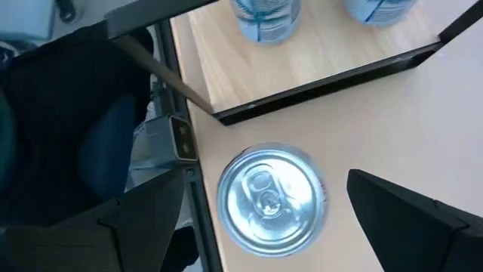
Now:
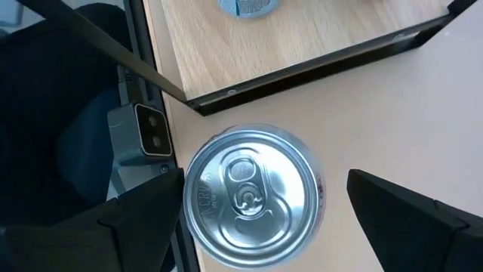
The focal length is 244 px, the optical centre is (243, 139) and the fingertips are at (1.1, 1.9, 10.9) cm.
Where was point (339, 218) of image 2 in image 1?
[342, 218]
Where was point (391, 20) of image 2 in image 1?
[389, 46]
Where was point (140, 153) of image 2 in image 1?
[174, 158]
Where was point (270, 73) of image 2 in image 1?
[285, 91]
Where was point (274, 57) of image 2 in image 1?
[289, 76]
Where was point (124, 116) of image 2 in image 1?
[160, 126]
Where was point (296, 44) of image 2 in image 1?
[308, 66]
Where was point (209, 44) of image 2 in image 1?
[233, 66]
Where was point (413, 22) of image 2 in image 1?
[408, 48]
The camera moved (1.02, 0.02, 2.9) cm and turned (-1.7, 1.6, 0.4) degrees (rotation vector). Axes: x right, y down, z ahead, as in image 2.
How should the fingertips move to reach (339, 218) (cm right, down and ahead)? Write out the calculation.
Match in image 1: (342, 218)
Lens distortion: small
Corrected for the turn = (342, 218) rotated by (1.7, -1.6, -0.4) degrees = (334, 209)
Shift in y = 209 − 218 = -9 px, too small to triangulate
Depth by eye ≈ 19.6 cm
Right of the camera = (x − centre x) × depth / focal length = (339 − 243) × 19.6 / 244 = 7.7 cm
Down from the camera = (y − centre y) × depth / focal length = (218 − 139) × 19.6 / 244 = 6.3 cm
From the fingertips = (right, down, depth) − fingertips = (7.7, 6.3, 19.6) − (1.1, 1.9, 10.9) = (6.6, 4.4, 8.7) cm
Between the fingers? no
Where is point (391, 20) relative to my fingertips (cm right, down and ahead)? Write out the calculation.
Match in image 1: (389, 46)
Lens distortion: small
Corrected for the turn = (389, 46) rotated by (1.7, -1.6, -0.4) degrees = (381, 38)
Shift in y = 38 − 20 = 18 px
Pixels from centre = 38 − 139 = -101 px
Depth = (focal length × move down − pixels from centre × move ahead) / shift = (244 × 0.02 − (-101) × 2.9) / 18 = (4.88 − (-292.9)) / 18 = 297.78 / 18 = 16.5 cm
Right of the camera ≈ 10.1 cm
Down from the camera ≈ -8.2 cm
From the fingertips = (right, down, depth) − fingertips = (10.1, -8.2, 16.5) − (1.1, 1.9, 10.9) = (9.0, -10.1, 5.6) cm
Between the fingers? no
